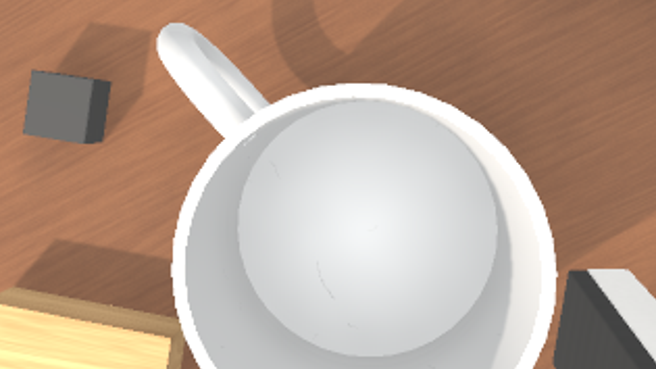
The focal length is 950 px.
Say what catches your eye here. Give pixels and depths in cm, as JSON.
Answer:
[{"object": "mug", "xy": [355, 261], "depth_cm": 30.3}, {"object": "cube", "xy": [67, 107], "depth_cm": 28.8}]

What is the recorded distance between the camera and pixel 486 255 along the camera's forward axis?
30.1cm

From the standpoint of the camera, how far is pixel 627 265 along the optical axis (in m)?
0.30

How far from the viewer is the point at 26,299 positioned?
0.30 metres

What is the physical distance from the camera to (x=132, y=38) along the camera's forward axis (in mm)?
306

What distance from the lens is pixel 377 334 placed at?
305mm

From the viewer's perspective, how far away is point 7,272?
31.5 centimetres

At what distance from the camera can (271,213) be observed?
0.30 meters
